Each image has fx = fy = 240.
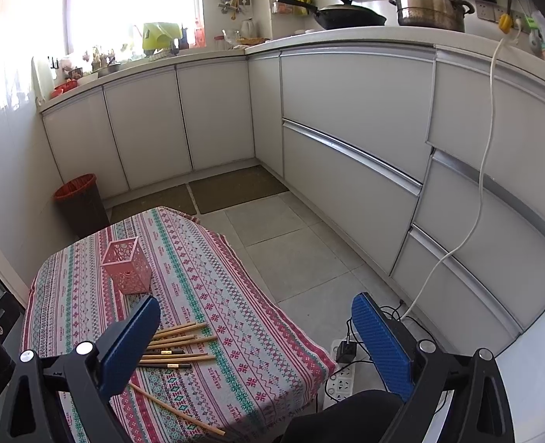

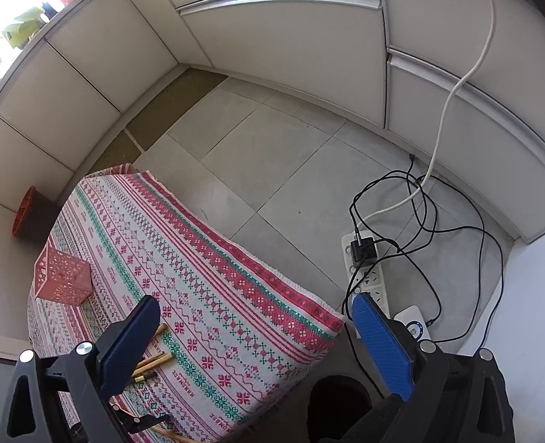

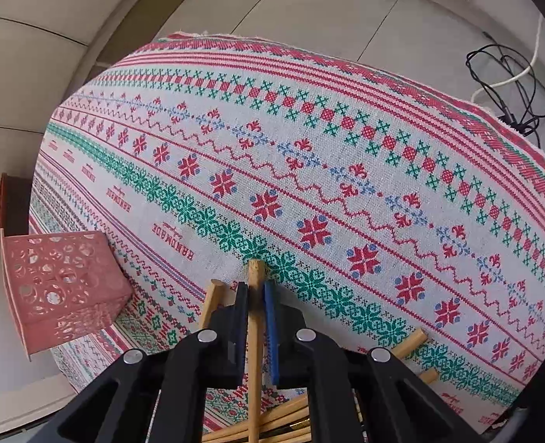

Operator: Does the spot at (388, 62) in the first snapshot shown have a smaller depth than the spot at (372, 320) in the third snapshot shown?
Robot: no
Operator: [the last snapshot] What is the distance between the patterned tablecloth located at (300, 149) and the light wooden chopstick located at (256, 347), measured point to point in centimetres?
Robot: 11.1
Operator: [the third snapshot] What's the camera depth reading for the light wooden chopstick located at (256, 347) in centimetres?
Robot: 12.3
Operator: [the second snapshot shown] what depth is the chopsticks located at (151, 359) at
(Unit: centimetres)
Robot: 24.7
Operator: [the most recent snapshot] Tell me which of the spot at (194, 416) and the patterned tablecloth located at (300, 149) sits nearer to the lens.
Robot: spot at (194, 416)
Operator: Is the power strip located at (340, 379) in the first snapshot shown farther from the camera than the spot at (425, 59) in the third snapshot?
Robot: yes
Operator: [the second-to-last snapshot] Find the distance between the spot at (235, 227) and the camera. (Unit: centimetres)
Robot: 60.9
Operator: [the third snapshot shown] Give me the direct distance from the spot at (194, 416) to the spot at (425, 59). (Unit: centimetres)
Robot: 53.4
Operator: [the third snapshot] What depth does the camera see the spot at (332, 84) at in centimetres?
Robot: 11.2
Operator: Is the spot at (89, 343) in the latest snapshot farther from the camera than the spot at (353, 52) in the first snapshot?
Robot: no
